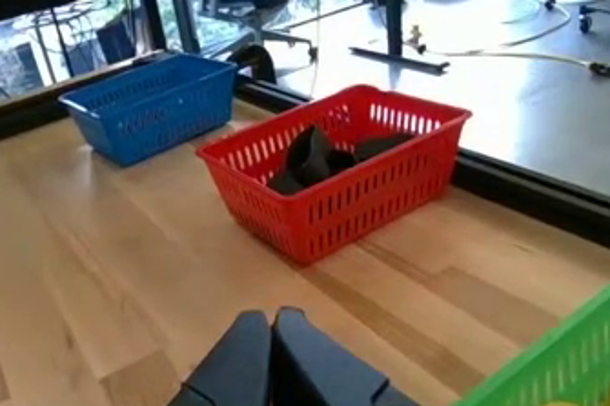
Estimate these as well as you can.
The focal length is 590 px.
versus the red basket @ x=310, y=223, the blue basket @ x=157, y=104 in camera depth: farther
In the image, the blue basket @ x=157, y=104 is, relative to the red basket @ x=310, y=223, on the left.
The red basket @ x=310, y=223 is the target; the vertical direction the blue basket @ x=157, y=104 needs to travel in the image is down.
